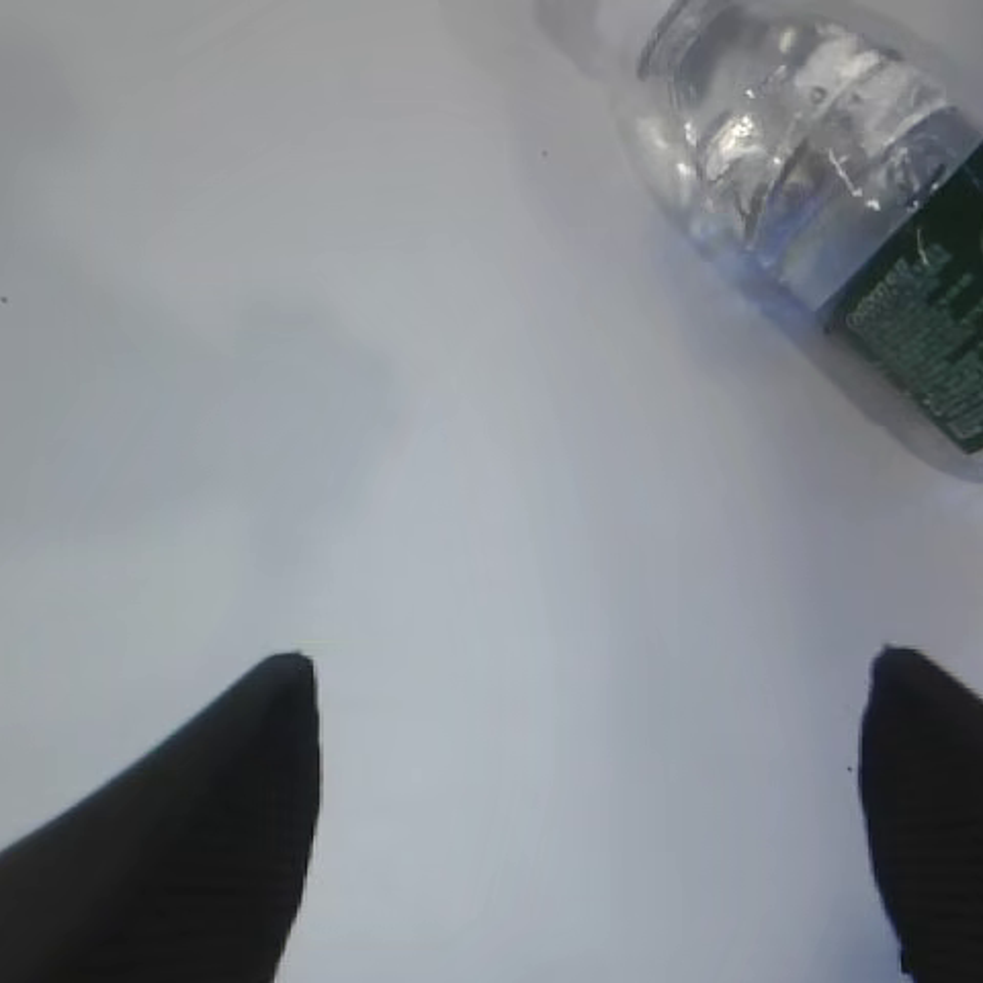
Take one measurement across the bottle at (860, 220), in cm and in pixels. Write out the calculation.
Actual size ≈ 7.3 cm
Endpoints: (767, 314), (967, 115)
Apparent size = sqrt((967 - 767)^2 + (314 - 115)^2) = 282 px
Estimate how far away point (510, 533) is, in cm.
29.1
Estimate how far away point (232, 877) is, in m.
0.10
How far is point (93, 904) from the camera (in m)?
0.07
